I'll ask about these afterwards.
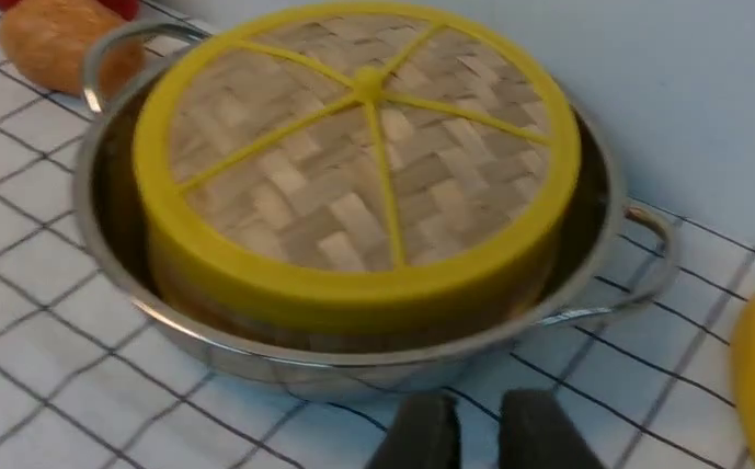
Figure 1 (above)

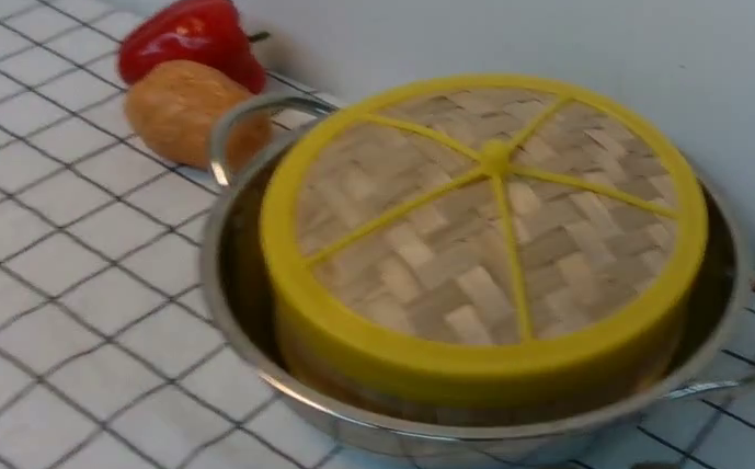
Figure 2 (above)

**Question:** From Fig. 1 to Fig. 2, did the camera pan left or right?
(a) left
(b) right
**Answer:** (a) left

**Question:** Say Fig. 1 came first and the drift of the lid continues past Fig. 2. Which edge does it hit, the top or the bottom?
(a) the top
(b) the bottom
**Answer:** (b) the bottom

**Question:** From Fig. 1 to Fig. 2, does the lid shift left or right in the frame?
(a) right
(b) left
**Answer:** (a) right

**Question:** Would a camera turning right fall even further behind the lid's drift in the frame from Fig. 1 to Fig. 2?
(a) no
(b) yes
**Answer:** (a) no

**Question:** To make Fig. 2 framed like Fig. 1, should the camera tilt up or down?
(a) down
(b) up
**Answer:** (a) down

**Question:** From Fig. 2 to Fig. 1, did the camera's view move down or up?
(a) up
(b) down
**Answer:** (b) down

